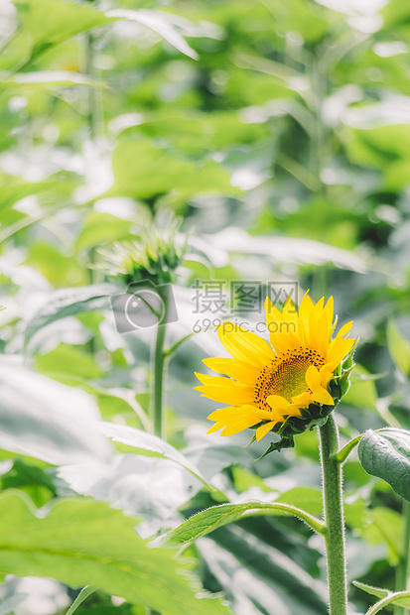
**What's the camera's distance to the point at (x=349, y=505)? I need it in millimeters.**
About 865 mm.

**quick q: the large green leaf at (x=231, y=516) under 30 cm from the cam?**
No.

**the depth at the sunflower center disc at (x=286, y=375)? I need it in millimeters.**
742 mm, roughly.

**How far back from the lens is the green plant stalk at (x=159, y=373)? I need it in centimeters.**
Around 85.3 cm.

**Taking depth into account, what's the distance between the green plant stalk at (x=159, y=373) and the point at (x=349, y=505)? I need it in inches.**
Around 8.4 in.

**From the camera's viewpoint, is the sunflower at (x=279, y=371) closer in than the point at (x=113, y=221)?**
Yes.

